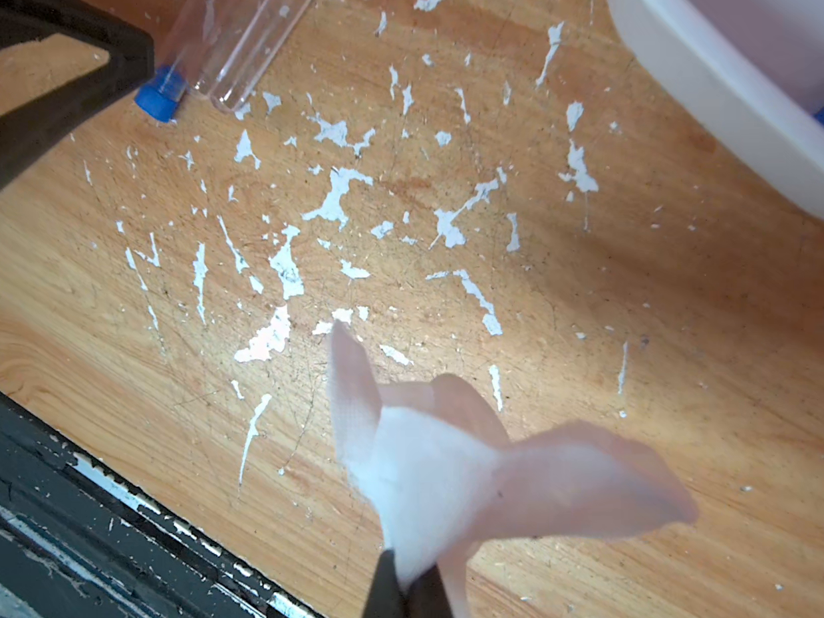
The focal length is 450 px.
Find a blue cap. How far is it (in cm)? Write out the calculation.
Position in the image: (157, 96)
Endpoints: (147, 113), (178, 74)
Size in pixels = sqrt((178 - 147)^2 + (113 - 74)^2) = 50 px
Actual size ≈ 2.2 cm
Distance = focal length * actual size / size in pixels = 450 * 2.2 / 50 = 19.8 cm
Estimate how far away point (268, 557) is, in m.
0.24
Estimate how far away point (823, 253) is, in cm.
16.0
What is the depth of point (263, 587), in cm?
24.4
